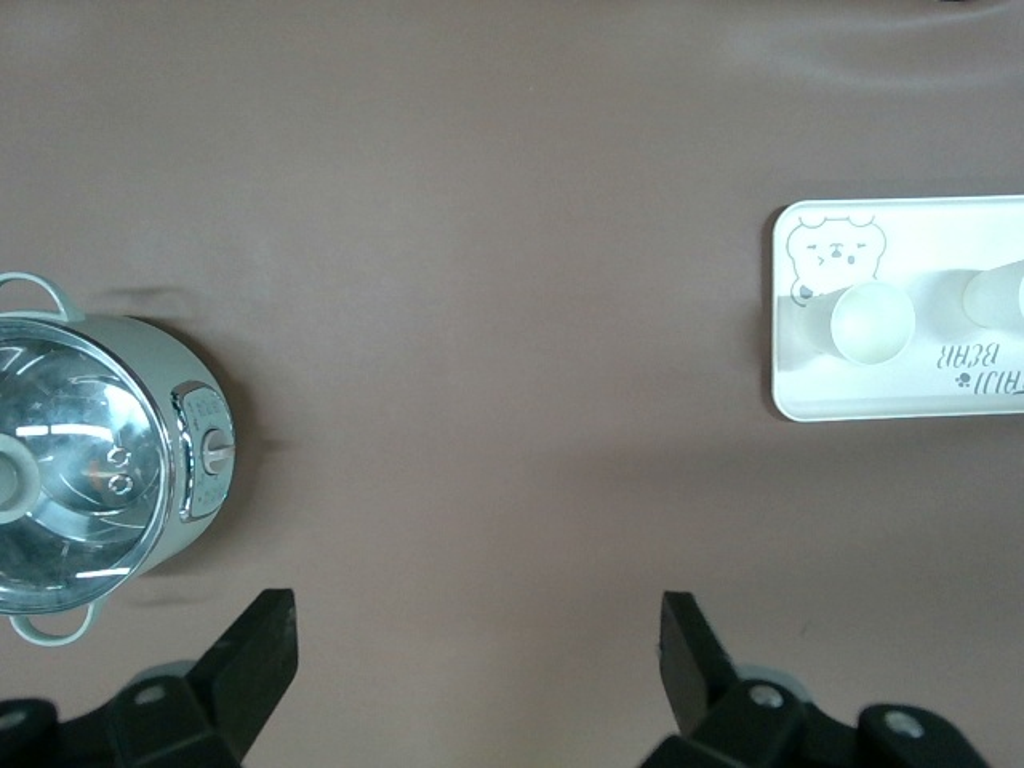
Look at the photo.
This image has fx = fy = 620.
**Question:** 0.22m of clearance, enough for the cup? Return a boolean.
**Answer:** true

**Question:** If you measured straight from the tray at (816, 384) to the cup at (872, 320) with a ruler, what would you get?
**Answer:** My estimate is 0.092m.

